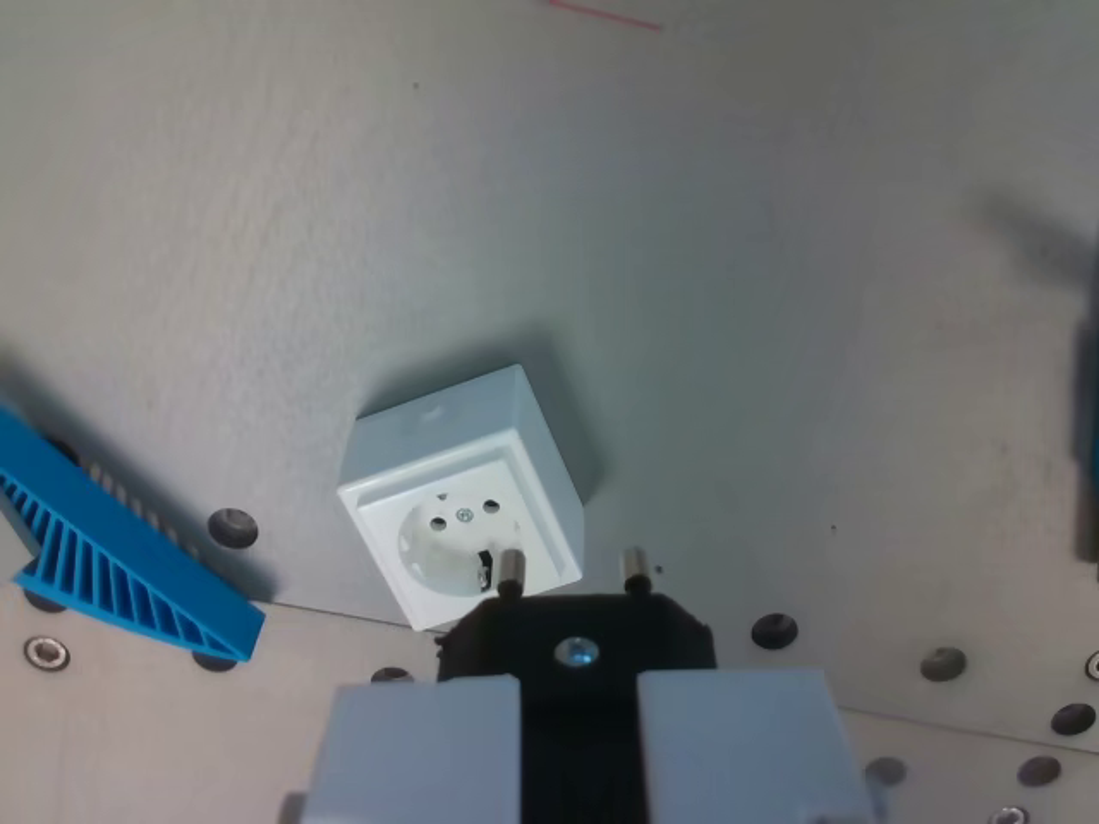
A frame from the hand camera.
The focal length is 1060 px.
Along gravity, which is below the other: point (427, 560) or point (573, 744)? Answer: Point (427, 560).
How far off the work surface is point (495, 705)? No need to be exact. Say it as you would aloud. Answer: Twenty-four centimetres.
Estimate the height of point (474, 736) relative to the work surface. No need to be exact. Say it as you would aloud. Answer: Twenty-four centimetres.
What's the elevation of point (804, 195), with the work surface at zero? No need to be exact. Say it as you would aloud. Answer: Zero centimetres.
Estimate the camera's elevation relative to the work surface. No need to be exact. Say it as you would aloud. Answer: Thirty-two centimetres.
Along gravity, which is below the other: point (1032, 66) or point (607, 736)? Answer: Point (1032, 66).
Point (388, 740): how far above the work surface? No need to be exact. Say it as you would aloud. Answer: Twenty-four centimetres.
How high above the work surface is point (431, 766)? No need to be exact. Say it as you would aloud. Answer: Twenty-five centimetres.
